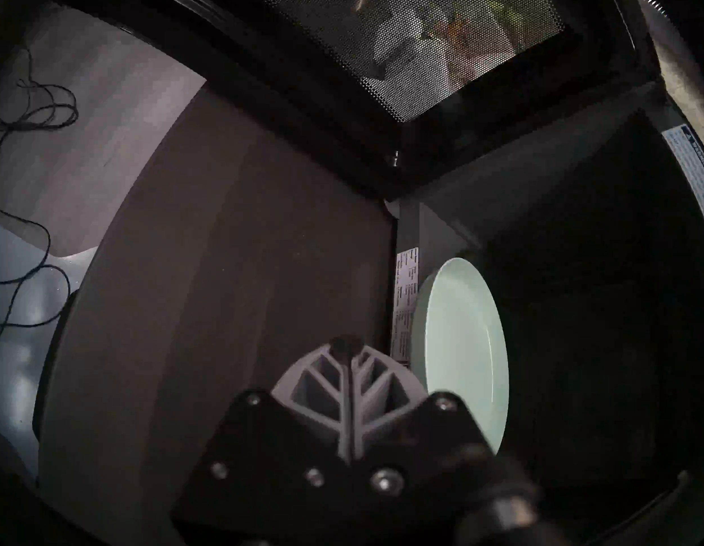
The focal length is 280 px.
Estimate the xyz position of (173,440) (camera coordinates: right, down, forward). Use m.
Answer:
(-0.103, 0.097, 0.139)

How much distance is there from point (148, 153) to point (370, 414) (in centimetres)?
121.3

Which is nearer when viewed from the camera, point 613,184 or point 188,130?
point 188,130

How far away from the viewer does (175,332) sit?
0.15 meters

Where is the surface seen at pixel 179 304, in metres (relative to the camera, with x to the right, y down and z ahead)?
(-0.106, 0.020, 0.161)

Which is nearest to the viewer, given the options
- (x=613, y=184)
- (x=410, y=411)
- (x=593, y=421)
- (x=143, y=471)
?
(x=410, y=411)

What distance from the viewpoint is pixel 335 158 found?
267 millimetres

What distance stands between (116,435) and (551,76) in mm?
365

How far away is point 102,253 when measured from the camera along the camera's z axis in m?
0.14

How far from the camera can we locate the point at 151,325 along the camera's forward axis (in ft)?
0.48

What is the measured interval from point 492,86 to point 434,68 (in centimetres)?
4.8

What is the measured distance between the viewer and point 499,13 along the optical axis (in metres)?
0.14

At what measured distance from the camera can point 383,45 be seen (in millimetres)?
180

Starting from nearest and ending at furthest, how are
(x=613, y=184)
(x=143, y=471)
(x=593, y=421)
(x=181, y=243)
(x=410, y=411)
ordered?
(x=410, y=411)
(x=143, y=471)
(x=181, y=243)
(x=613, y=184)
(x=593, y=421)

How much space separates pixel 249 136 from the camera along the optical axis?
222 millimetres

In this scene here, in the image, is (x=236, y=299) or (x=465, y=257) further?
(x=465, y=257)

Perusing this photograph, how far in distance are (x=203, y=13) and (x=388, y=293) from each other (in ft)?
0.95

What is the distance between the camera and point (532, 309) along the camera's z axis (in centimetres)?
47.7

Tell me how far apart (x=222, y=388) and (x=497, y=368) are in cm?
27.3

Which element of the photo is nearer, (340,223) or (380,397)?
(380,397)

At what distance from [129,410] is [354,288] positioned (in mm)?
195

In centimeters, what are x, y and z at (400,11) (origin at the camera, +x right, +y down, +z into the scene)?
(3.4, -17.6, 15.6)

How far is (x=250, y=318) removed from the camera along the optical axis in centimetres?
19.0
